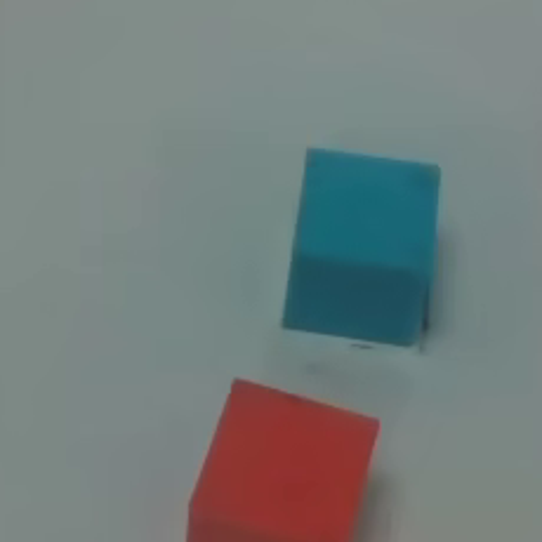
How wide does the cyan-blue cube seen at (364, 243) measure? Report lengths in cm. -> 4.0 cm
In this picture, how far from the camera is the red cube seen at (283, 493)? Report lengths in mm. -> 364 mm
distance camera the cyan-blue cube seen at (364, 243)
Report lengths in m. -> 0.411 m
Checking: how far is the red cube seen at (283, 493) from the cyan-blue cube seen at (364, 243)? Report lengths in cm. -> 8.4 cm
